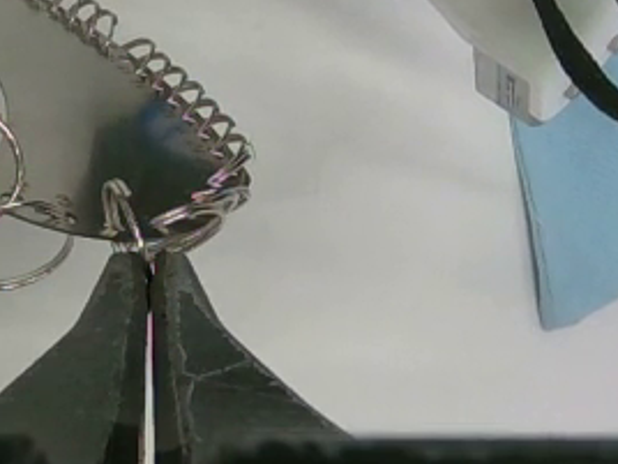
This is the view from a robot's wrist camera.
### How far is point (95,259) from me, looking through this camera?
Around 0.335 m

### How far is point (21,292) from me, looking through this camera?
Around 0.317 m

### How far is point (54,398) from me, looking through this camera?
Around 0.085 m

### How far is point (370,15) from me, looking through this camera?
Around 0.404 m

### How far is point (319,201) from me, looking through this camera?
Around 0.405 m

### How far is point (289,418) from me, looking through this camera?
Around 0.083 m

